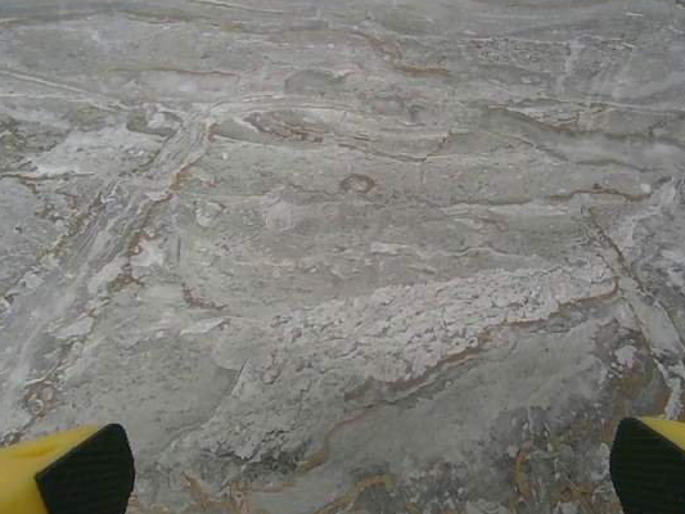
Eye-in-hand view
what is distance of the spot at (431,296) to the camera
Reply in plain English.
The spot at (431,296) has a depth from the camera of 7.1 inches.

camera to the spot at (269,152) distance pls
Reply in plain English.
From the lens, the spot at (269,152) is about 9.0 inches away.

Tell me how far it is between the spot at (681,427) and the spot at (139,252). Reply in plain English.
Straight-line distance, the spot at (681,427) to the spot at (139,252): 7.0 inches.

Any idea how far the spot at (431,296) is from the spot at (309,253)? Reply in plain English.
In the real scene, the spot at (431,296) and the spot at (309,253) are separated by 1.9 inches, point to point.

Let me know the depth of the spot at (444,303). Reply in plain English.
The spot at (444,303) sits 7.0 inches from the camera.

Can you tell how far the spot at (309,253) is from the camera? Reply in plain English.
The z-distance from the camera to the spot at (309,253) is 7.6 inches.

